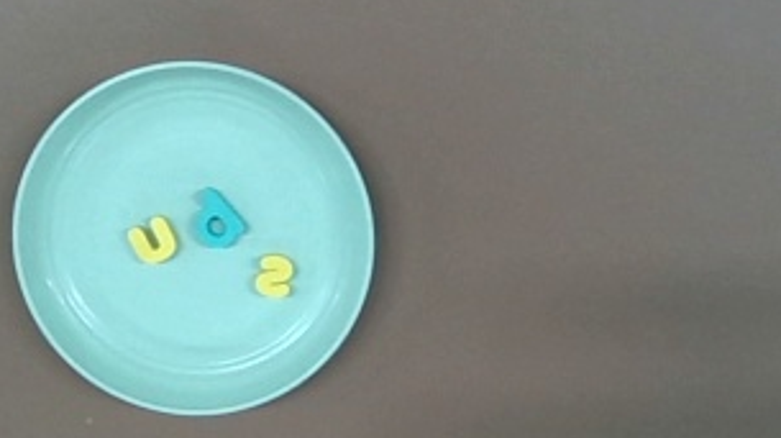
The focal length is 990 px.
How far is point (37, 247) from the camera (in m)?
0.554
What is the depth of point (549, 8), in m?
0.543
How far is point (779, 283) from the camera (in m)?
0.575
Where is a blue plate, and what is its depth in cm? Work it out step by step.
Position in the image: (183, 336)
Opposite edges: (14, 238), (372, 238)
Apparent span = 372 - 14 = 358 px
Actual span ≈ 19.8 cm
Distance = focal length * actual span / apparent span = 990 * 19.8 / 358 = 54.8 cm
